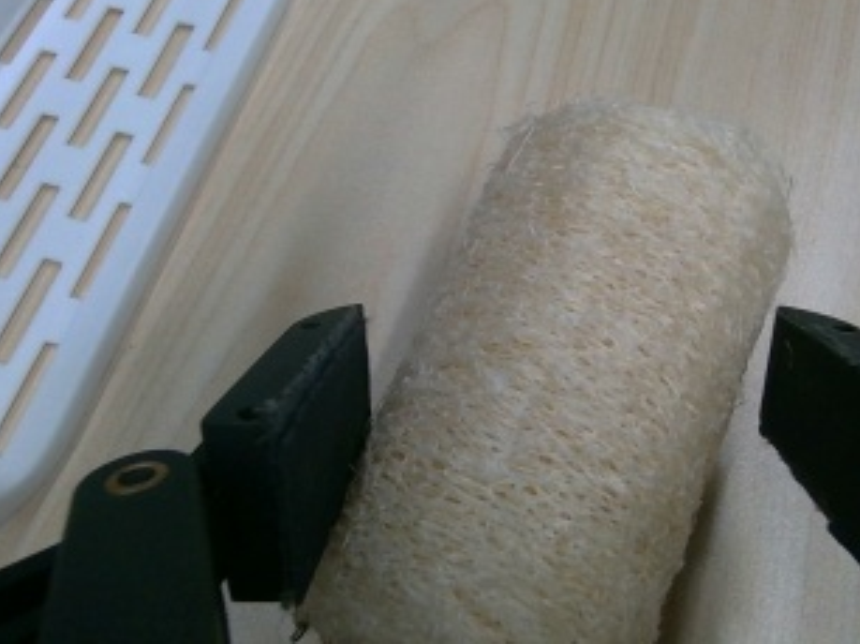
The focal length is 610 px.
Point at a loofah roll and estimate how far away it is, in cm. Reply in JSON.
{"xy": [580, 392], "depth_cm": 7.1}
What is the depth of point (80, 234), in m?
0.127
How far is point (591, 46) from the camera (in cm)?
14.8
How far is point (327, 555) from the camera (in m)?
0.066
